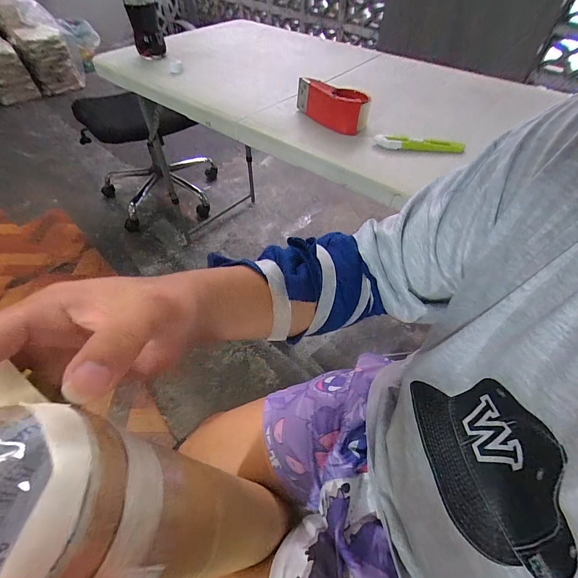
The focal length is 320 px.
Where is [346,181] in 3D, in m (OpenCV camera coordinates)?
(0.104, -0.192, 0.567)

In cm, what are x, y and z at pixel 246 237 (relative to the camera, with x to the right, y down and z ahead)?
(-22.6, -27.5, 170.5)

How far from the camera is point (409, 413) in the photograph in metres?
0.344

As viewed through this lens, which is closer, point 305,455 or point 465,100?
point 305,455

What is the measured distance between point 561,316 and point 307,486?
36.9 centimetres

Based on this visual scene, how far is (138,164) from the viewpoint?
246.7 centimetres

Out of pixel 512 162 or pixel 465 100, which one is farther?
pixel 465 100

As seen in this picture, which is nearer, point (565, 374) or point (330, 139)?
point (565, 374)

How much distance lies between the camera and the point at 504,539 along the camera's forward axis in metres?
0.258

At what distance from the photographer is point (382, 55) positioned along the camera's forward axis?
93.8cm

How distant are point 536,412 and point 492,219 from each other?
0.141 metres

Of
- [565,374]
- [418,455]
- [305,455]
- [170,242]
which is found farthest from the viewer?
[170,242]

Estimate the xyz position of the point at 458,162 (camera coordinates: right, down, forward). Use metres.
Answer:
(0.315, -0.235, 0.588)

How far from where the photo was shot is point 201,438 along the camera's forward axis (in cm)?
46.9

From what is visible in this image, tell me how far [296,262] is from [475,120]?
0.900 meters

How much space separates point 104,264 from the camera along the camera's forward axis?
5.257ft

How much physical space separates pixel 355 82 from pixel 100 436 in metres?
1.063

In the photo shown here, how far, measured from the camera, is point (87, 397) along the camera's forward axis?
0.437 ft

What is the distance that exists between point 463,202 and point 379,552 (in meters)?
0.371

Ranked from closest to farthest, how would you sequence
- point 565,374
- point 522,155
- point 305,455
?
1. point 565,374
2. point 522,155
3. point 305,455

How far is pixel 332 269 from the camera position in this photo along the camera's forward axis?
0.310m

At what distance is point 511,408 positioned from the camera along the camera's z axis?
245mm

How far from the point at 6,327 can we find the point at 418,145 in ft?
2.104
